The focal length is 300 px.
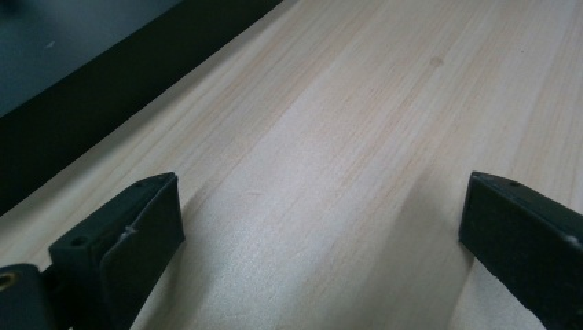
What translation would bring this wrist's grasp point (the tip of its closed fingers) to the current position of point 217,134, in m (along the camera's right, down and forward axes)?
(-0.038, -0.018, 0.001)

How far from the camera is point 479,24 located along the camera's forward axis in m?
0.14

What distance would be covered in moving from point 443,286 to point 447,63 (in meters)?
0.10

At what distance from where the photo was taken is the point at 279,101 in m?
0.12

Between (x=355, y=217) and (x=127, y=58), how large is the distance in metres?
0.10

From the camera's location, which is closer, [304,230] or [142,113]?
[304,230]

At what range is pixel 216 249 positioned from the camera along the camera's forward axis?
9.4 centimetres

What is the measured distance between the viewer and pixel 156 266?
0.234 ft

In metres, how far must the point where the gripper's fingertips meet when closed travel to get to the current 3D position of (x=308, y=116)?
0.03

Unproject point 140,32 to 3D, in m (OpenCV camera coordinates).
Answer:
(-0.053, -0.047, 0.104)

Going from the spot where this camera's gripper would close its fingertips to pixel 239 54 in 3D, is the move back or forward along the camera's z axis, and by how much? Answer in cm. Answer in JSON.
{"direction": "forward", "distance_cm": 2.1}

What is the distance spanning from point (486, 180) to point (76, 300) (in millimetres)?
95

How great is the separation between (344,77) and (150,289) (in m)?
0.10

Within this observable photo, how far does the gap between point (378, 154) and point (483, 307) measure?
5.7 cm

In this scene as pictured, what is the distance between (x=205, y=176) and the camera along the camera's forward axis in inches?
4.17

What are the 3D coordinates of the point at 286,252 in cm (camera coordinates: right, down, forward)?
(-0.1, 2.8, 9.4)

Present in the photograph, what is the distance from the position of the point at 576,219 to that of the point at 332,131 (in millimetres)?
73

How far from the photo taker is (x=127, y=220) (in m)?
0.06

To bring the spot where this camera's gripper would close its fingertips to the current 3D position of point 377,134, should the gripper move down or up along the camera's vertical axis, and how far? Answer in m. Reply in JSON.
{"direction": "up", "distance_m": 0.018}

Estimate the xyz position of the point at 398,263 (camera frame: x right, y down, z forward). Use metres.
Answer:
(0.034, 0.031, 0.093)

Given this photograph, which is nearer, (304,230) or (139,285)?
(139,285)

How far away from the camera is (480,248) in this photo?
7.9cm

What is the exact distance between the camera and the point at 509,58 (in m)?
0.13

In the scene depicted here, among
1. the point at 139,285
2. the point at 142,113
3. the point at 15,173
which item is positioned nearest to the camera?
the point at 139,285

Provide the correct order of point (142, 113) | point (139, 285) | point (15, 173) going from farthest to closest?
point (142, 113), point (15, 173), point (139, 285)

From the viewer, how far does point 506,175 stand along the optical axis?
0.349ft
